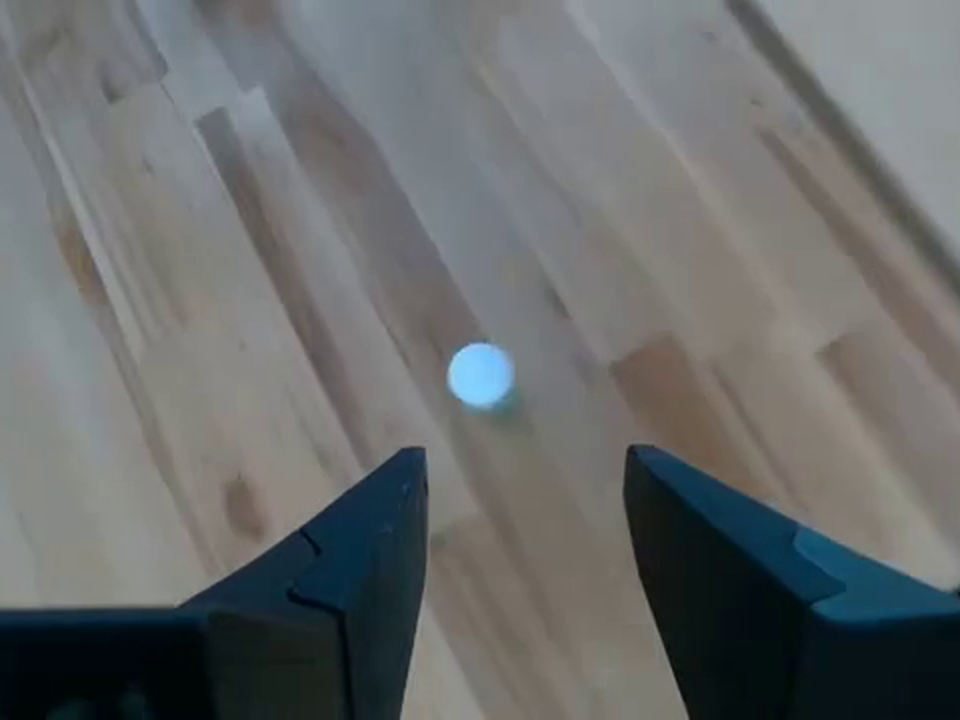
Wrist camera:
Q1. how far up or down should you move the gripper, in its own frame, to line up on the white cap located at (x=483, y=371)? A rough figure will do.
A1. 4 cm down

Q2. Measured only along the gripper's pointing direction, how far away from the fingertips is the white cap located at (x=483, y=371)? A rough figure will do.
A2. 16 cm

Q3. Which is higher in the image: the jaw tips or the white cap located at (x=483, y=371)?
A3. the white cap located at (x=483, y=371)

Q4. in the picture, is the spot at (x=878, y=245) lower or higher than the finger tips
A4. higher

